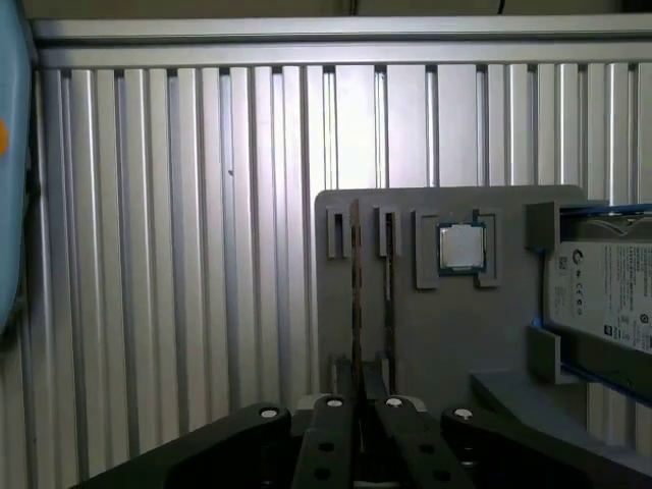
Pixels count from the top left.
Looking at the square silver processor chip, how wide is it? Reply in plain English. Edge to edge, the square silver processor chip spans 3.3 cm.
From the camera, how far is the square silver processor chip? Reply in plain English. The square silver processor chip appears at a camera distance of 29.1 cm.
